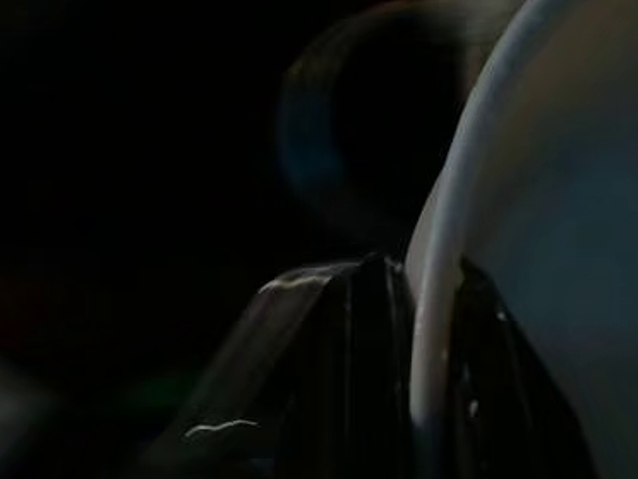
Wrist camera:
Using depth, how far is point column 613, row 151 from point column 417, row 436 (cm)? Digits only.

7.7

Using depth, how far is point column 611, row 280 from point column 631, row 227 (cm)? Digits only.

1.1

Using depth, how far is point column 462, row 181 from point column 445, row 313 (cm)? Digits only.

1.6

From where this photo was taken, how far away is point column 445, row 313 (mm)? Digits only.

82

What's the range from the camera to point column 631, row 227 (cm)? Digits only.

13.3

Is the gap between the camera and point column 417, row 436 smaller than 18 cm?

Yes

